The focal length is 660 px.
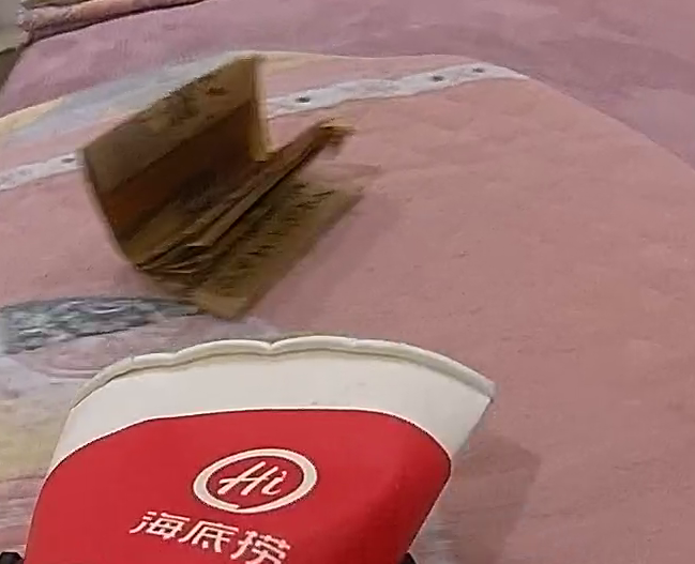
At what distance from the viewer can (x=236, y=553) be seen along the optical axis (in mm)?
87

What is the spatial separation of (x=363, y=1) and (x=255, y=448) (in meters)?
1.224

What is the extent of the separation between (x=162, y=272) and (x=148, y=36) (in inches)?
42.39

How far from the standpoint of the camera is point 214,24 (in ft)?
3.793

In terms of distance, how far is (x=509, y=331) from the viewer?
19.2cm

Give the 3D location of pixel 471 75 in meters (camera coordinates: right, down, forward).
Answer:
(0.064, -0.104, 0.316)

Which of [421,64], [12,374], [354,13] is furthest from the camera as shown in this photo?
[354,13]

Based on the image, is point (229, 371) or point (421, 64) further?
point (421, 64)

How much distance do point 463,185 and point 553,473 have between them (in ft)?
0.413

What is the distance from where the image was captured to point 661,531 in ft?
0.457

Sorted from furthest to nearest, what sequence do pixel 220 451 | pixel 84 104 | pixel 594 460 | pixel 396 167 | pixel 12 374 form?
pixel 84 104
pixel 396 167
pixel 12 374
pixel 594 460
pixel 220 451

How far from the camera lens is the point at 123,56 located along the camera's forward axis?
3.526ft

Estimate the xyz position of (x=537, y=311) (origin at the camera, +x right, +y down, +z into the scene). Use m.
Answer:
(0.058, 0.007, 0.198)

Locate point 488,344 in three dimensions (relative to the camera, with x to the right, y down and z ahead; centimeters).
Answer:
(4.1, 1.7, 18.8)

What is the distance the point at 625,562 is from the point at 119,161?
0.610ft

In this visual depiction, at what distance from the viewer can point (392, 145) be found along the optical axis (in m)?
0.273

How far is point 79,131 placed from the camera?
1.071 feet

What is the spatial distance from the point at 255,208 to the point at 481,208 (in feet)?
0.268

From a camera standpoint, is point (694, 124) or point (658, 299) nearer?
point (658, 299)

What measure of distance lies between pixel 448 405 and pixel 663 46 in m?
1.104

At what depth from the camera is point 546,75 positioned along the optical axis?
33.47 inches

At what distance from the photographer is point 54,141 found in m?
0.323

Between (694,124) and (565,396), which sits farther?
(694,124)
